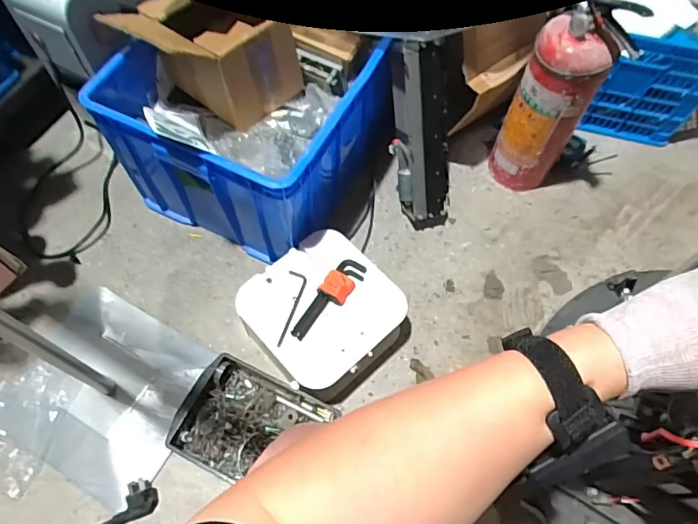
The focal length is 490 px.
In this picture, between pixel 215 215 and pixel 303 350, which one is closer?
pixel 303 350

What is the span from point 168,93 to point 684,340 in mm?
970

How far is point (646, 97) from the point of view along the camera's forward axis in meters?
1.072

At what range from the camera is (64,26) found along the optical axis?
2.852ft

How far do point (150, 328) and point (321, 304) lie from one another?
0.358 m

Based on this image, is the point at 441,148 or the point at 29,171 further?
the point at 29,171

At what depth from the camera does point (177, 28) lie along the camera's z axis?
84.8cm

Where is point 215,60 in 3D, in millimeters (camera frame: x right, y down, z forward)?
(-207, -313, 756)

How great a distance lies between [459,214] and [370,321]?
382 millimetres

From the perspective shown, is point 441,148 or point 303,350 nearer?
point 303,350

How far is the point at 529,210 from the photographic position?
109.3cm

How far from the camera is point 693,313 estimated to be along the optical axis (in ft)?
0.963

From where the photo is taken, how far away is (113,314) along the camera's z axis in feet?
3.136

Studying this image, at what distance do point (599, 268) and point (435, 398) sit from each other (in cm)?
89.3

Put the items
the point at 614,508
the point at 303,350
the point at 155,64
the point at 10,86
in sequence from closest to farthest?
1. the point at 614,508
2. the point at 303,350
3. the point at 155,64
4. the point at 10,86

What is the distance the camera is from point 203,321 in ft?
3.189

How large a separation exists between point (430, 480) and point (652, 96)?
3.672 ft

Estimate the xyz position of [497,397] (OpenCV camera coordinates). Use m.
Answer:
(0.087, 0.080, 0.287)

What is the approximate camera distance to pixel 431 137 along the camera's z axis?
941 millimetres

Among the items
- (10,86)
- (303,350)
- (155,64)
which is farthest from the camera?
(10,86)

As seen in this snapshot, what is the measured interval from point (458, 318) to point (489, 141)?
44.2 cm

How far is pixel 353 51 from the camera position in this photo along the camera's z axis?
91.0 cm

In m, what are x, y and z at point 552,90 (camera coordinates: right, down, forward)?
(0.359, -0.302, 0.857)
